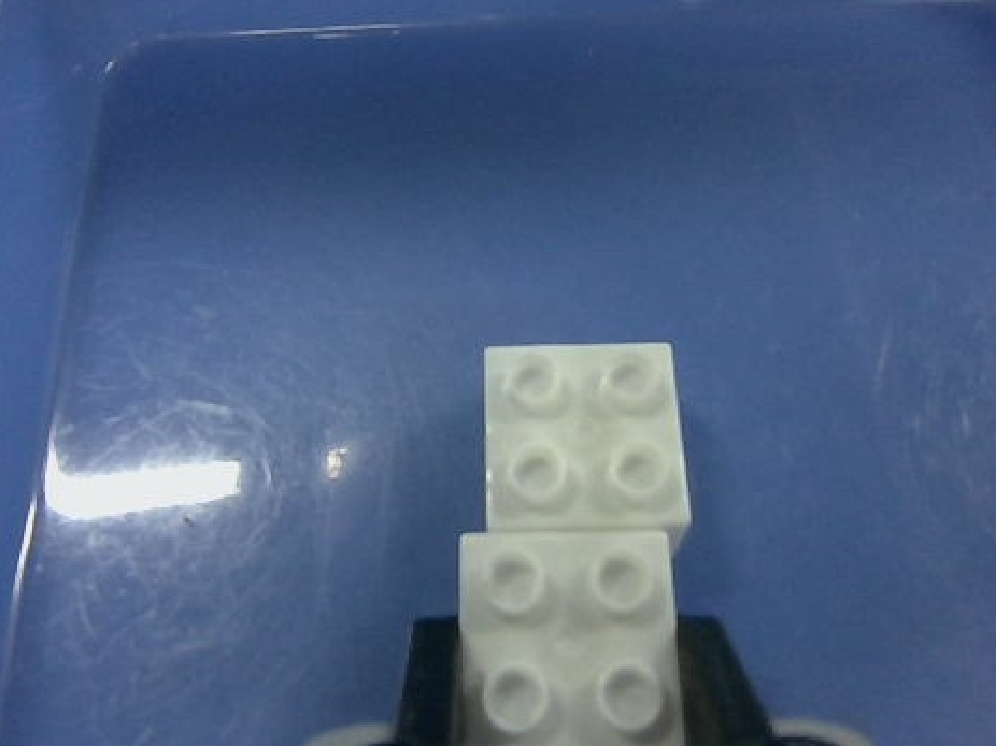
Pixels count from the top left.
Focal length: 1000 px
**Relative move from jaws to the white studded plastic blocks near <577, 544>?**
About 0.0 in right, 1.0 in up and 0.2 in back.

